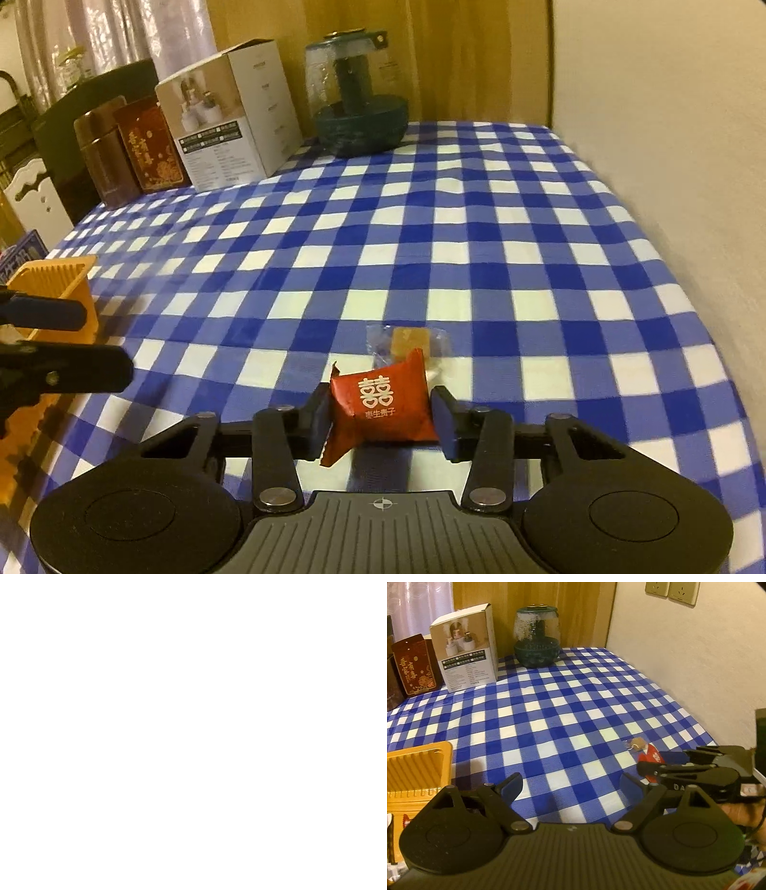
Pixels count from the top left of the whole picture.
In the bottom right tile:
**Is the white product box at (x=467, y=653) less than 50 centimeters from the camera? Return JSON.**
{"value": true}

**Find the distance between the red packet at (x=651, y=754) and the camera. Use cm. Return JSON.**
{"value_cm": 23.8}

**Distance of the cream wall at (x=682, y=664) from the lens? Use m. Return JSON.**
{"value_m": 0.353}

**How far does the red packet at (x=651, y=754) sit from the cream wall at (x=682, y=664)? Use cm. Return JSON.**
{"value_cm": 28.1}

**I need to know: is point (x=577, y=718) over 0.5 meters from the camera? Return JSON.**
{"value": false}

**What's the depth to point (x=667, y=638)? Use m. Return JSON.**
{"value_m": 0.368}

